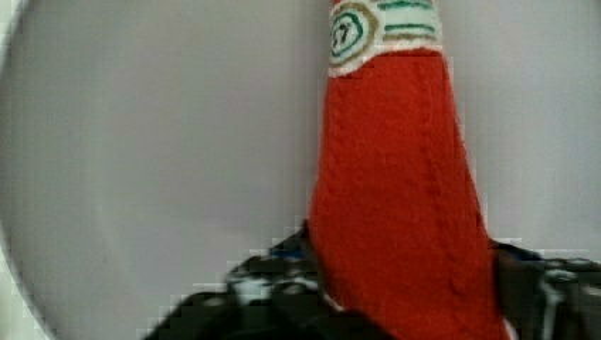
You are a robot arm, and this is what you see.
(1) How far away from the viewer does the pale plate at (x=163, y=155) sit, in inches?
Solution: 7.0 inches
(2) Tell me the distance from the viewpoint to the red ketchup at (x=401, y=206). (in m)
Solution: 0.147 meters
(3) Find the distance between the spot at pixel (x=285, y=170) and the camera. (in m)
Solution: 0.179 meters
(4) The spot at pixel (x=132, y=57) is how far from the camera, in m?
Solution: 0.175 meters
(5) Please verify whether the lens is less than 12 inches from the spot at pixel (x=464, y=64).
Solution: yes
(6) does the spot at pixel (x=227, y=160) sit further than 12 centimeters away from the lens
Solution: yes
